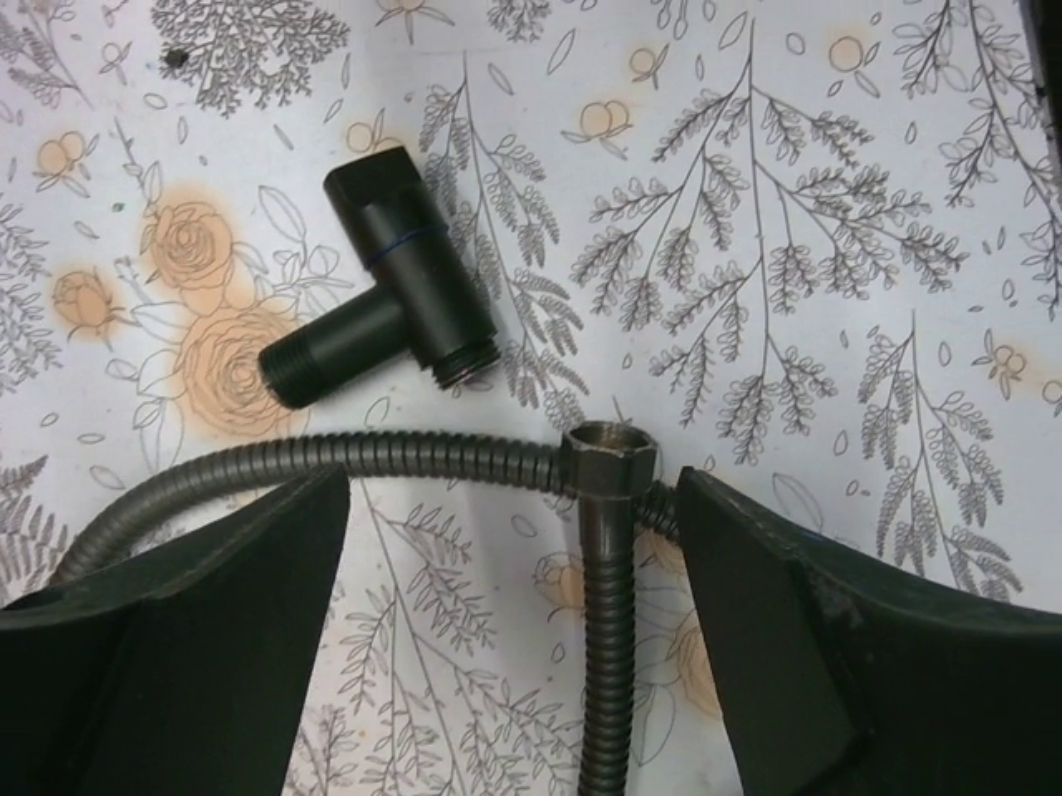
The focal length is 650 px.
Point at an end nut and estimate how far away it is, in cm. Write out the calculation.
Location: (606, 456)
Edge pixels: (561, 460), (656, 460)
Span in the image = 656 - 561 = 95 px
True span ≈ 2.3 cm
Distance = focal length * true span / span in the image = 650 * 2.3 / 95 = 15.7 cm
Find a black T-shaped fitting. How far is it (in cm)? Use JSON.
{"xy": [422, 310], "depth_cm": 16.9}
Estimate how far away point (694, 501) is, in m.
0.133
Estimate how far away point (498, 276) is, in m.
0.188
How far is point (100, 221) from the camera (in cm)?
19.9
